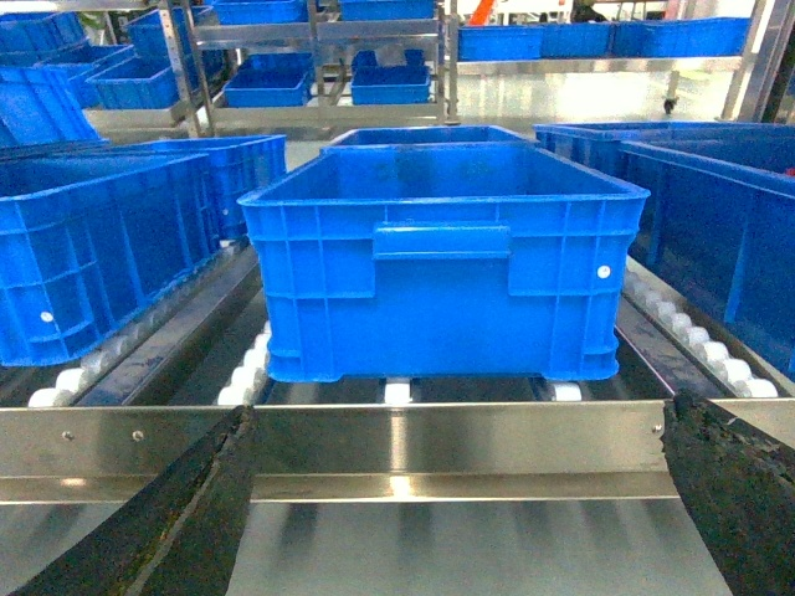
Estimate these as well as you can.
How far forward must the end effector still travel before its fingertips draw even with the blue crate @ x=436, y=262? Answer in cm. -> 27.7 cm
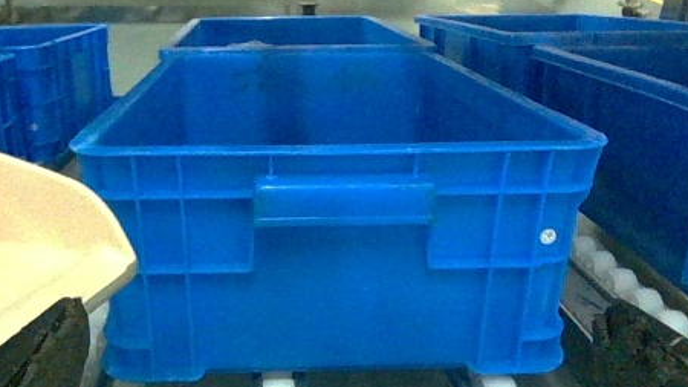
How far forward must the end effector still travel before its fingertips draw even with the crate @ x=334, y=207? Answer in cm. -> 21.7 cm
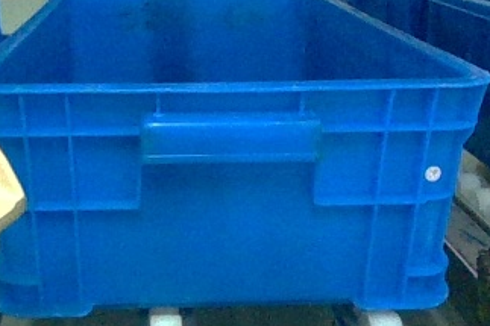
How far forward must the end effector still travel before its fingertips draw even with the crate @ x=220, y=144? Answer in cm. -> 21.7 cm
